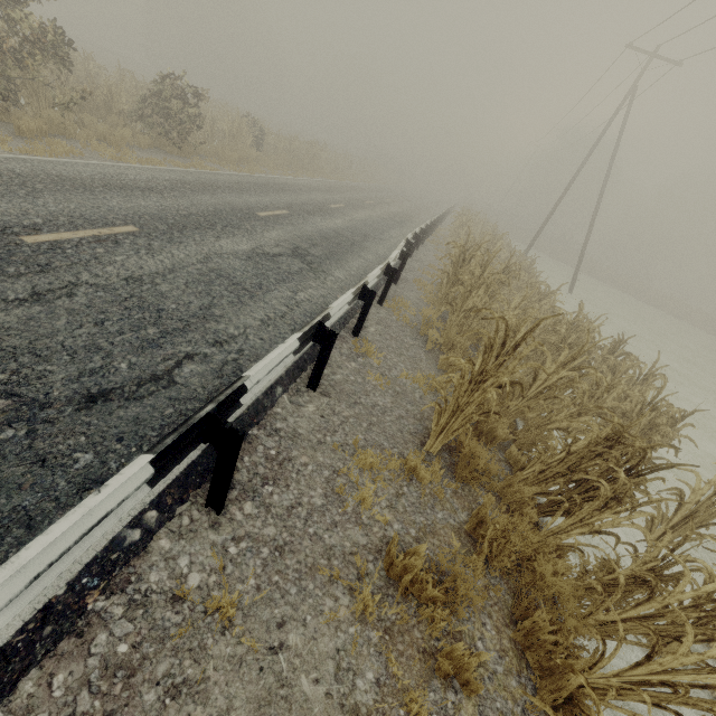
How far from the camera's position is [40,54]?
30.1 feet

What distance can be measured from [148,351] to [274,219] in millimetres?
7095

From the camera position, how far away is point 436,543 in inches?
135

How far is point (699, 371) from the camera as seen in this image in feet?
65.0

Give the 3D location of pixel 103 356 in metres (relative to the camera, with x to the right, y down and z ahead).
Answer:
(-2.50, -0.02, 3.52)

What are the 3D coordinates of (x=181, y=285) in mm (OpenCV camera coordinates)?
(-2526, -1035, 5133)

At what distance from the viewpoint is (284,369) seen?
4.57 meters

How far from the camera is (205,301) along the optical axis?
16.6ft

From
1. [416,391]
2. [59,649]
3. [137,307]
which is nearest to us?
[59,649]

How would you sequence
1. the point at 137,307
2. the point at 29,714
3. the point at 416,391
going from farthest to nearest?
the point at 416,391
the point at 137,307
the point at 29,714

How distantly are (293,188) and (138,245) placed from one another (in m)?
11.2

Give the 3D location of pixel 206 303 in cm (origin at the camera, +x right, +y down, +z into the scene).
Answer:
(-213, -76, 502)

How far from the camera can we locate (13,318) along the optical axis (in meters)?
3.45

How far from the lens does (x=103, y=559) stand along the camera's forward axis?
226 cm

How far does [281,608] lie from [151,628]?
80cm

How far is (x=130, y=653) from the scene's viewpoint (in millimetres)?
2037

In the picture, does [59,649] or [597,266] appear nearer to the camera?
[59,649]

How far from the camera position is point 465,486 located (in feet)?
13.9

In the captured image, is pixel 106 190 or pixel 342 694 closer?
pixel 342 694

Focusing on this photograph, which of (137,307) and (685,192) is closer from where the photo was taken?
(137,307)

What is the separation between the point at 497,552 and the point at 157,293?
4971 mm
